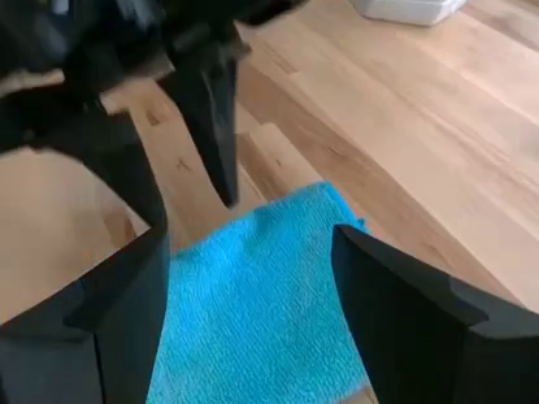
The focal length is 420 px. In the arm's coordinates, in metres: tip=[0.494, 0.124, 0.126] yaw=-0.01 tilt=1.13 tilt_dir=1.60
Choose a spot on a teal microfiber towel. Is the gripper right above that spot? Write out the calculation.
Teal microfiber towel: pixel (255, 346)
Where the gripper would land: (255, 394)
Error right in the picture: about 0.002 m
Error up in the picture: about 0.023 m
Picture right, in the arm's axes = (cos(yaw), sin(yaw)) = (cos(-0.01), sin(-0.01)) = (1.000, -0.010)
Picture up, in the arm's axes = (-sin(yaw), cos(yaw)) = (0.010, 1.000)
Move = error right * picture right + error up * picture up = 0.002 * (1.000, -0.010) + 0.023 * (0.010, 1.000) = (0.002, 0.023) m
New position = tip + move = (0.494, 0.124) + (0.002, 0.023) = (0.496, 0.147) m
Length of the move = sqrt(0.002^2 + 0.023^2) = 0.023 m
Lined up (within 0.02 m)? 0.023 >= 0.02, so no
